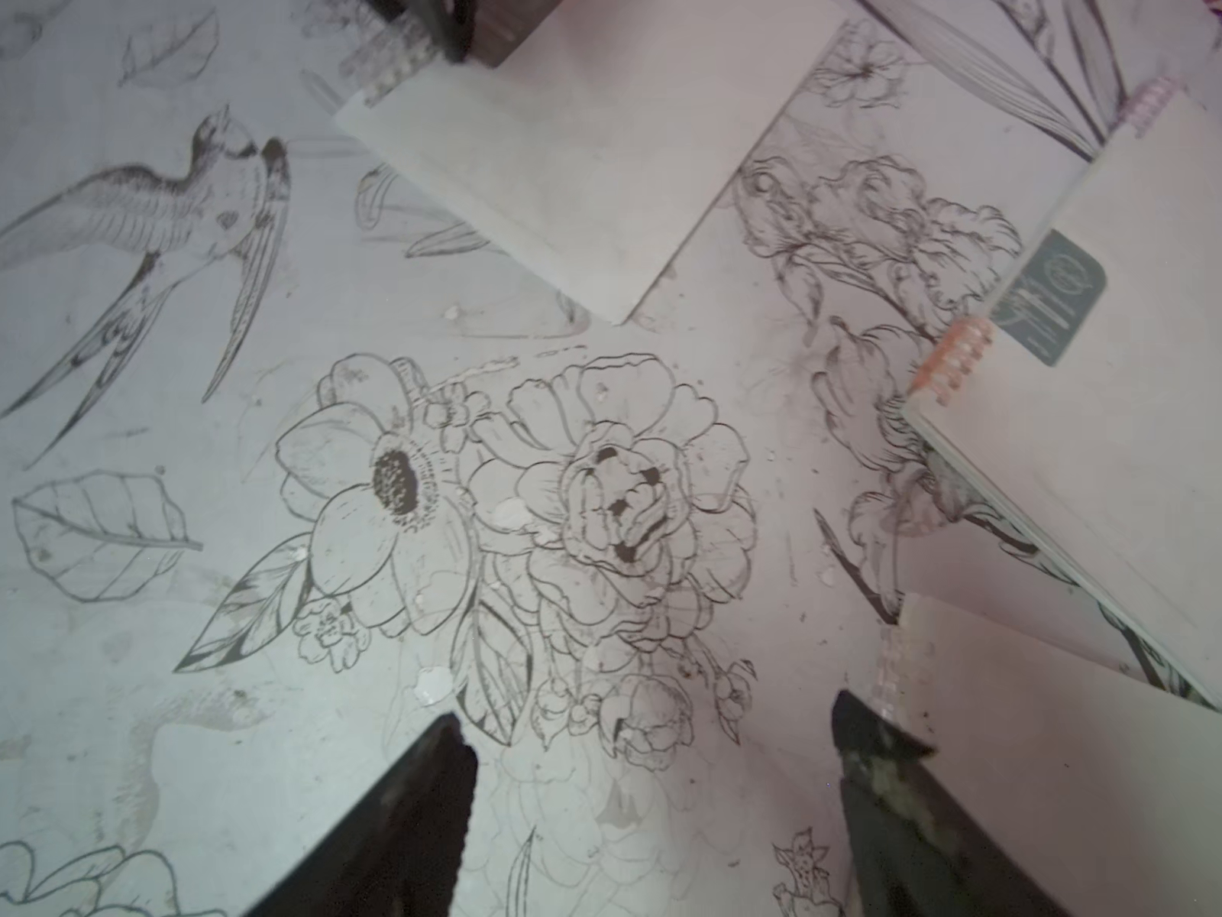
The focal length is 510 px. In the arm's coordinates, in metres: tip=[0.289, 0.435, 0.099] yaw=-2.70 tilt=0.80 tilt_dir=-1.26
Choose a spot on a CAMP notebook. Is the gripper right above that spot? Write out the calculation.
CAMP notebook: pixel (1168, 418)
Spot straight below the gripper: (623, 695)
Error right in the picture ≈ 0.238 m
Error up in the picture ≈ 0.105 m
Picture right, in the arm's axes = (cos(yaw), sin(yaw)) = (cos(-2.70), sin(-2.70)) = (-0.904, -0.427)
Picture up, in the arm's axes = (-sin(yaw), cos(yaw)) = (0.427, -0.904)
Move = error right × picture right + error up × picture up = 0.238 × (-0.904, -0.427) + 0.105 × (0.427, -0.904) = (-0.170, -0.197) m
Goal = tip + move = (0.289, 0.435) + (-0.170, -0.197) = (0.119, 0.238) m
Distance to move = √((-0.170)² + (-0.197)²) = 0.260 m
Lined up (within 0.02 m)? 0.260 ≥ 0.02, so no
